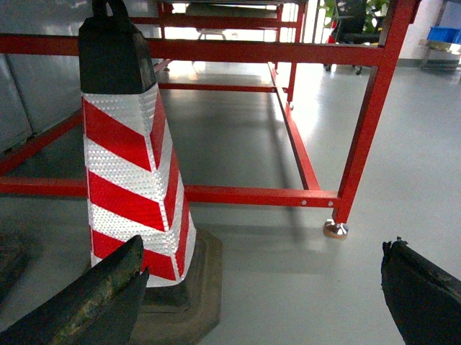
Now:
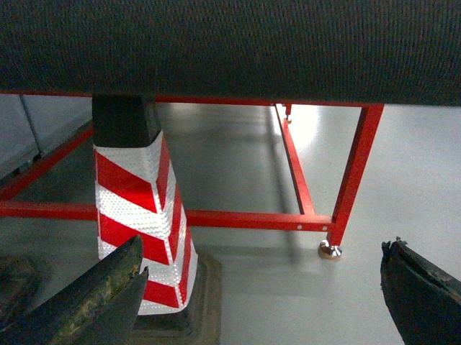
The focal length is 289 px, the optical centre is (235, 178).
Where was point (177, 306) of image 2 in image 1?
[174, 278]
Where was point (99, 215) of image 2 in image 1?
[88, 174]
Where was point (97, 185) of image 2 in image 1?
[85, 139]
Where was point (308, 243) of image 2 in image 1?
[313, 222]
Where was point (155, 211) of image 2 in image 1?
[149, 169]
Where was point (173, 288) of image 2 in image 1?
[169, 258]
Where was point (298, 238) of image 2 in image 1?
[302, 217]
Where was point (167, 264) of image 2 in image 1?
[162, 230]
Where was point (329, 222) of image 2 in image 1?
[335, 197]
